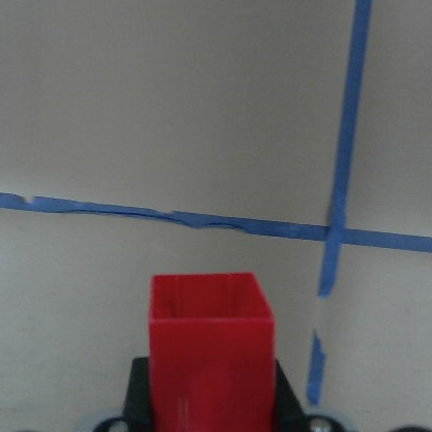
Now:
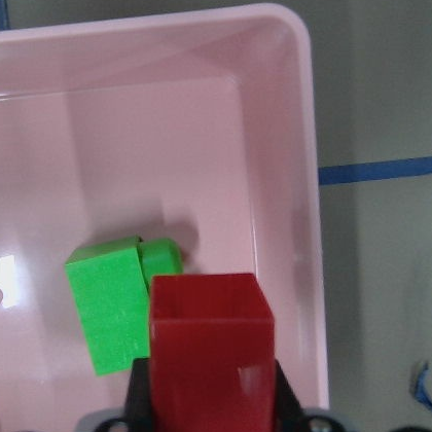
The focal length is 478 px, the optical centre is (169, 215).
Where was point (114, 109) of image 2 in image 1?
out of view
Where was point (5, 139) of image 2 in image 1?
out of view
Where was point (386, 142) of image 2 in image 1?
out of view
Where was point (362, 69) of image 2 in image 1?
out of view
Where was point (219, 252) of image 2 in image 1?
out of view
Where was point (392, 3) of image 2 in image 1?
out of view
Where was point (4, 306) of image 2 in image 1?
out of view
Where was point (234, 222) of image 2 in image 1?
out of view
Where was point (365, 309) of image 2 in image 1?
out of view
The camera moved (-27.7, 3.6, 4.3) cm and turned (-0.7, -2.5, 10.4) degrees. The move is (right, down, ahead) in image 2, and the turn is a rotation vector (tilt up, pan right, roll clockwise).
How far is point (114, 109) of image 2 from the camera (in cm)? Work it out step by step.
Same point in image 1: out of view, so can't triangulate
Depth by eye ≈ 26.4 cm
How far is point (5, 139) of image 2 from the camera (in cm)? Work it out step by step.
Same point in image 1: out of view, so can't triangulate
Depth by eye ≈ 26.7 cm
